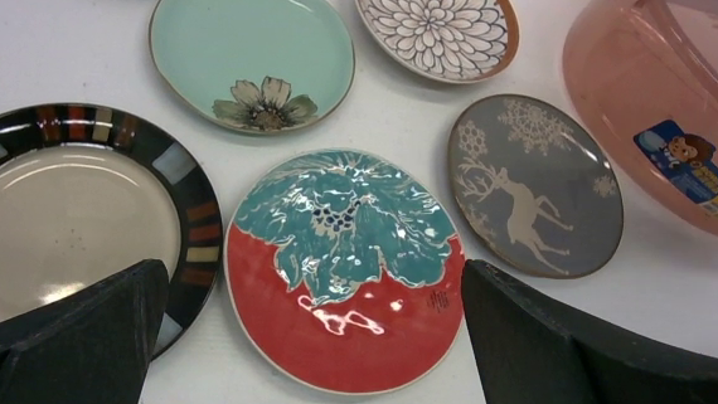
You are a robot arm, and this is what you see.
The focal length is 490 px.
Which half of the photo would you search to find the mint green plate at 248,44, left or right?
Answer: Left.
For a person standing where the camera is and facing the same way, which hand, right or left, is nearer to the black-striped plate at 49,196?
Answer: Left.
